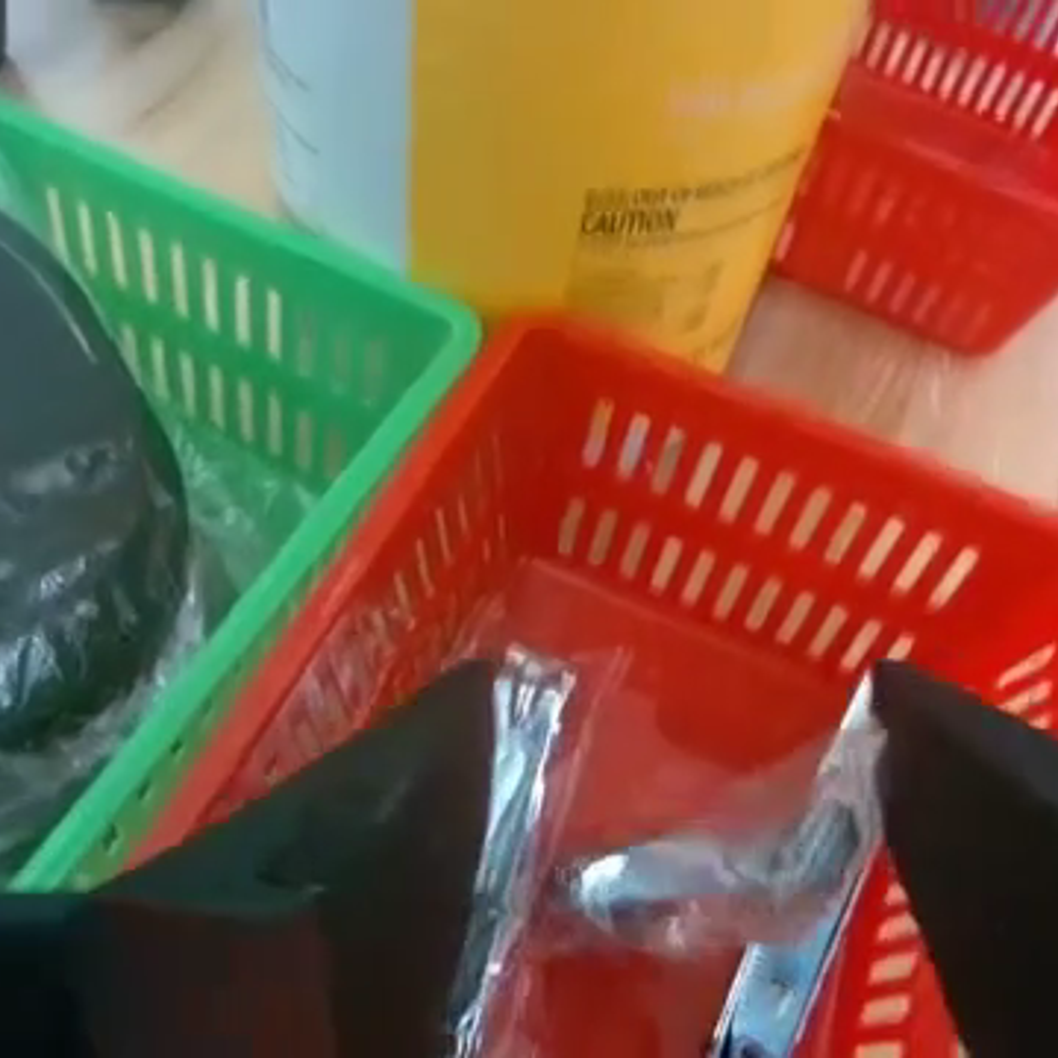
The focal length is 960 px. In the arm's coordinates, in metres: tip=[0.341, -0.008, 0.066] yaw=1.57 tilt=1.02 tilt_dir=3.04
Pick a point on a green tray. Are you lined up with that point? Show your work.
Green tray: at (295, 351)
Going straight down, the gripper lands at: (609, 885)
Offset right in the picture ≈ -0.067 m
Offset up in the picture ≈ 0.091 m
Picture right, in the arm's axes = (cos(yaw), sin(yaw)) = (cos(1.57), sin(1.57)) = (0.001, 1.000)
Picture up, in the arm's axes = (-sin(yaw), cos(yaw)) = (-1.000, 0.001)
Move = offset right × picture right + offset up × picture up = -0.067 × (0.001, 1.000) + 0.091 × (-1.000, 0.001) = (-0.091, -0.067) m
Goal = tip + move = (0.341, -0.008) + (-0.091, -0.067) = (0.250, -0.075) m
Distance to move = √((-0.091)² + (-0.067)²) = 0.113 m
Lined up (within 0.02 m)? 0.113 ≥ 0.02, so no
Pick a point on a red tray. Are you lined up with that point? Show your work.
Red tray: at (700, 530)
Going straight down, the gripper lands at: (609, 885)
Offset right in the picture ≈ 0.015 m
Offset up in the picture ≈ 0.064 m
Picture right, in the arm's axes = (cos(yaw), sin(yaw)) = (cos(1.57), sin(1.57)) = (0.001, 1.000)
Picture up, in the arm's axes = (-sin(yaw), cos(yaw)) = (-1.000, 0.001)
Move = offset right × picture right + offset up × picture up = 0.015 × (0.001, 1.000) + 0.064 × (-1.000, 0.001) = (-0.064, 0.015) m
Goal = tip + move = (0.341, -0.008) + (-0.064, 0.015) = (0.277, 0.007) m
Distance to move = √((-0.064)² + 0.015²) = 0.066 m
Lined up (within 0.02 m)? 0.066 ≥ 0.02, so no
